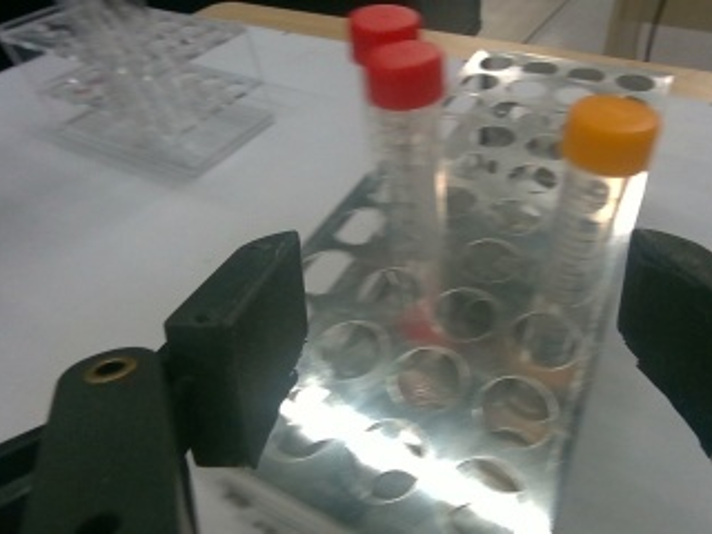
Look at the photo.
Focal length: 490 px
In image terms, which way, left or right, should the gripper shift to go from the red cap at (403, 63) over to the orange cap at (610, 132)?
right
In this photo, which edge of the red cap at (403, 63) faces toward the orange cap at (610, 132): left or right?
right
